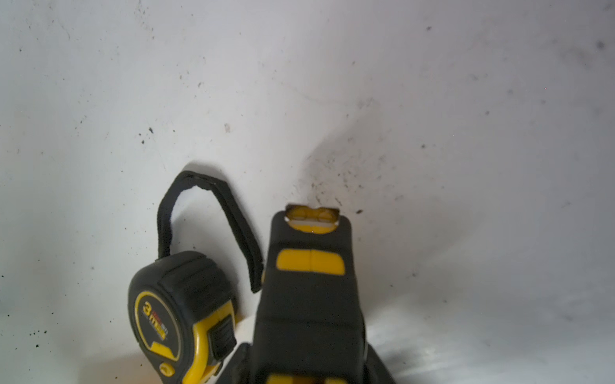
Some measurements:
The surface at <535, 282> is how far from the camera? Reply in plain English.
Roughly 8.9 centimetres from the viewpoint.

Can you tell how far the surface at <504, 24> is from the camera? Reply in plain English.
The camera is 8.6 centimetres from the surface at <504, 24>.

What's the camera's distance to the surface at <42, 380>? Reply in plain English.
Roughly 33.3 centimetres from the viewpoint.

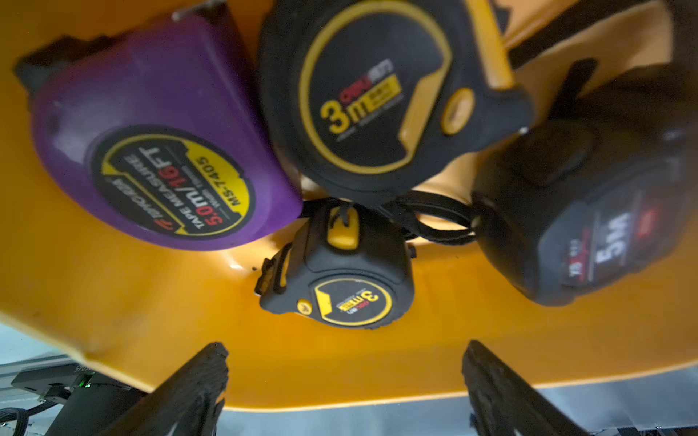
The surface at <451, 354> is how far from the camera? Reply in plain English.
Roughly 12.0 centimetres from the viewpoint.

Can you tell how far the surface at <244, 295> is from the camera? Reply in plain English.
The camera is 14.7 centimetres from the surface at <244, 295>.

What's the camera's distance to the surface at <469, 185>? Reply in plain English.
Roughly 11.8 centimetres from the viewpoint.

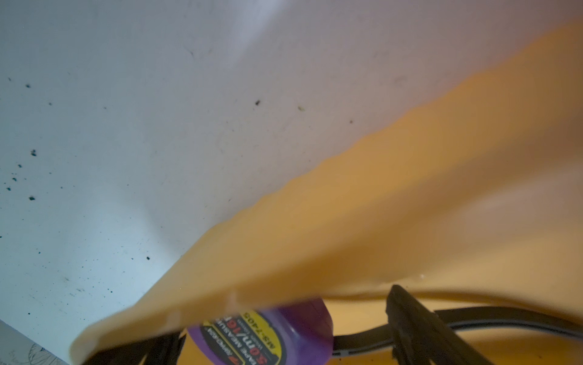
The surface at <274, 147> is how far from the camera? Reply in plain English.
Roughly 8.7 centimetres from the viewpoint.

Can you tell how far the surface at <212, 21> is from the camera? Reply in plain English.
The camera is 7.2 centimetres from the surface at <212, 21>.

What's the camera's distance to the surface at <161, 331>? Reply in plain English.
Roughly 7.5 centimetres from the viewpoint.

